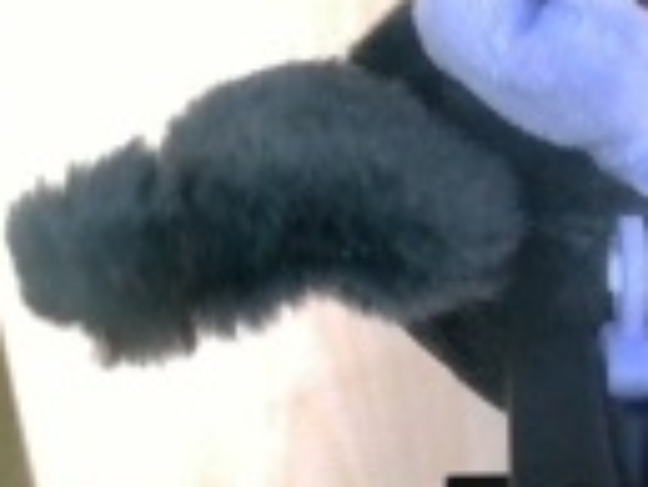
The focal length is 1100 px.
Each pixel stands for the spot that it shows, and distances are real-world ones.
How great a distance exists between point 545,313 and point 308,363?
0.143 metres

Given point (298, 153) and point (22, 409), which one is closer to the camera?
point (298, 153)

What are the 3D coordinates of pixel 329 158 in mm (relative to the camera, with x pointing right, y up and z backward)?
(1, 7, -99)

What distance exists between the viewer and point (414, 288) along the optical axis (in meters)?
0.109

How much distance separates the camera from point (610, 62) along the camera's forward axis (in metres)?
0.087

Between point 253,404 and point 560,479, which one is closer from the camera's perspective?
point 560,479

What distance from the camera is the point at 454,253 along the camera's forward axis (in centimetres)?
10.5

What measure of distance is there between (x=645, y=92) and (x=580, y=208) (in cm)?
2.2

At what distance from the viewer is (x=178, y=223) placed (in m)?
0.102

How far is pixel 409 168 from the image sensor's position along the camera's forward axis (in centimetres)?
10.0

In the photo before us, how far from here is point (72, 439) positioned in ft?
0.895

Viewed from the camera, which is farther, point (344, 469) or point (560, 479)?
point (344, 469)

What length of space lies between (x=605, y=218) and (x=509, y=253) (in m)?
0.011

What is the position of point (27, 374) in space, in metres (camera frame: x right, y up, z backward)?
(-0.069, -0.032, -0.273)

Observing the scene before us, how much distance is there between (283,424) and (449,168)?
0.548ft

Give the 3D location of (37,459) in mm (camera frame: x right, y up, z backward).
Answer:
(-68, -53, -275)

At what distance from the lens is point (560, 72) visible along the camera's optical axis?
0.087 meters

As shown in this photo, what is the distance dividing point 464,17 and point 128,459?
0.203 m

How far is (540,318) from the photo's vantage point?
0.389 ft

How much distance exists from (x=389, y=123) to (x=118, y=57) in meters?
0.169

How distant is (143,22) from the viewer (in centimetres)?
25.8
